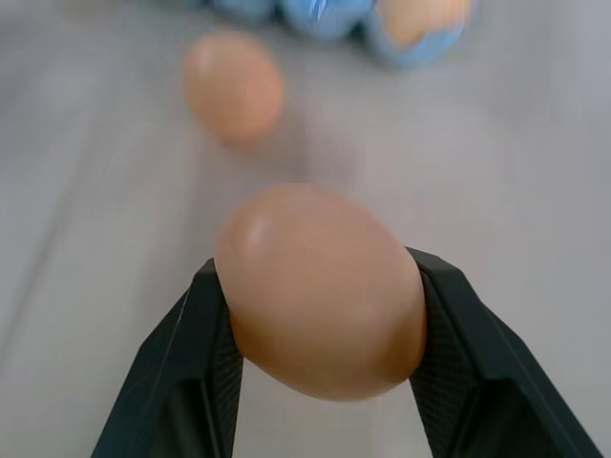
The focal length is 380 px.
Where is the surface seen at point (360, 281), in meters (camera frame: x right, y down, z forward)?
(0.011, 0.010, 0.070)

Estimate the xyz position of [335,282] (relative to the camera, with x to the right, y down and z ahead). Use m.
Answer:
(0.007, 0.010, 0.069)

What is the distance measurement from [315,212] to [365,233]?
0.036ft

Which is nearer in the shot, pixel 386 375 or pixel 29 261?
pixel 386 375

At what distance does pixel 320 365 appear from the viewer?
2.67 inches

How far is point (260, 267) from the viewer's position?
7.2 cm

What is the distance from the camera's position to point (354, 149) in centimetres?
17.9

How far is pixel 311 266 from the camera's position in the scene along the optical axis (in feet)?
0.23

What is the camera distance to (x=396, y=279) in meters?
0.07

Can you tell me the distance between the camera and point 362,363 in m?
0.07

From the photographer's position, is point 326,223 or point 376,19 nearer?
point 326,223

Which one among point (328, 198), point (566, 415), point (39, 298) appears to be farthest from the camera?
point (39, 298)

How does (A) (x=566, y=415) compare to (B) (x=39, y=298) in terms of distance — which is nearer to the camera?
(A) (x=566, y=415)

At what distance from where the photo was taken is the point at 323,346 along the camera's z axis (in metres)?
0.07

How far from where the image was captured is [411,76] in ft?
0.67

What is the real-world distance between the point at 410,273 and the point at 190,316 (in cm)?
4.3

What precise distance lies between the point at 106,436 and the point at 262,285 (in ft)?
0.11

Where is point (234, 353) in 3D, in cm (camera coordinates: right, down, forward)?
(-1.3, 2.4, 7.3)

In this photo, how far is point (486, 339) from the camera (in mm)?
62

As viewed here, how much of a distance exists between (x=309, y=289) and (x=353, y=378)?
18mm

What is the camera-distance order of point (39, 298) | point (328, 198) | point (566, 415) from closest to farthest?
point (566, 415) → point (328, 198) → point (39, 298)

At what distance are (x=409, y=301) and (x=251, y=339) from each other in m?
0.03
